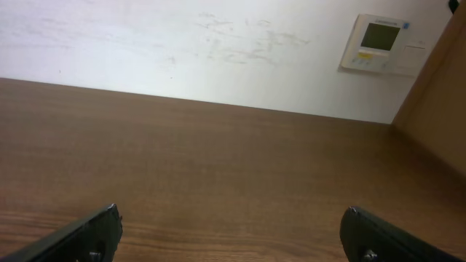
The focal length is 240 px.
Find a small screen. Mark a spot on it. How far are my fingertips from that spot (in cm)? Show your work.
Where the fingertips would meet: at (230, 216), depth ≈ 9.5 cm
Small screen: at (378, 44), depth ≈ 58.9 cm
Forward = object depth - fingertip depth = 58.9 - 9.5 = 49.4 cm
Right of the fingertips ≈ 37.3 cm
Down from the fingertips ≈ -25.1 cm
Distance = sqrt(forward^2 + right^2 + down^2) = sqrt(49.4^2 + 37.3^2 + (-25.1)^2) = 66.8 cm
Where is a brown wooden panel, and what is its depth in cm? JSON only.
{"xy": [437, 109], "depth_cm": 58.7}
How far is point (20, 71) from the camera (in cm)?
55.8
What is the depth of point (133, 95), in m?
0.589
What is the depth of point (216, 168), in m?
0.393
